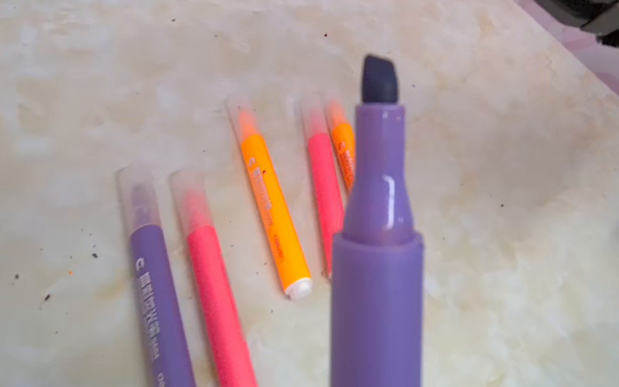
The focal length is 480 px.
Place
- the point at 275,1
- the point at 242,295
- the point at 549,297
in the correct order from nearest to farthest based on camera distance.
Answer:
the point at 242,295 < the point at 549,297 < the point at 275,1

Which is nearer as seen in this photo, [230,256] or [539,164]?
[230,256]

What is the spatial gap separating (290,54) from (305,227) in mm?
150

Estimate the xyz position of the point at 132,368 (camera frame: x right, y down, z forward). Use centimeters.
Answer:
(-7.3, 6.8, 22.2)

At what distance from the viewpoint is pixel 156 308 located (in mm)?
226

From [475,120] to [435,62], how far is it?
71 millimetres

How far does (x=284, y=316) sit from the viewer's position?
257mm

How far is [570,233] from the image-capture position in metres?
0.375

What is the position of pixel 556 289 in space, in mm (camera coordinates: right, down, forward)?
(180, 65, 334)

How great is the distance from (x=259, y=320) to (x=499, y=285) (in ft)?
0.544

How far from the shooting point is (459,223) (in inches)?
13.32

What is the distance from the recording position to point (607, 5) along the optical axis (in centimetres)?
13.5

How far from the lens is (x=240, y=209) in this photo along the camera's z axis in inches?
11.20

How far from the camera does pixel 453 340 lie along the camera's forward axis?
0.281 meters

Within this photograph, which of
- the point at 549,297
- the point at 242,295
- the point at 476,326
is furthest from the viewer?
the point at 549,297

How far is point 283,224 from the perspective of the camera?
27.2 cm

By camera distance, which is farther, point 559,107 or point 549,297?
point 559,107

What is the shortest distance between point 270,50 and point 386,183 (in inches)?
12.72

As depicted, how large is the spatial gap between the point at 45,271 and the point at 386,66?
21.0 centimetres

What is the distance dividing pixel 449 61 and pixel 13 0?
13.83 inches

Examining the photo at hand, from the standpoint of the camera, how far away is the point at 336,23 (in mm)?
427

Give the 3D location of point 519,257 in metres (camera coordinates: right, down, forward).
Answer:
(0.155, 0.044, 0.340)
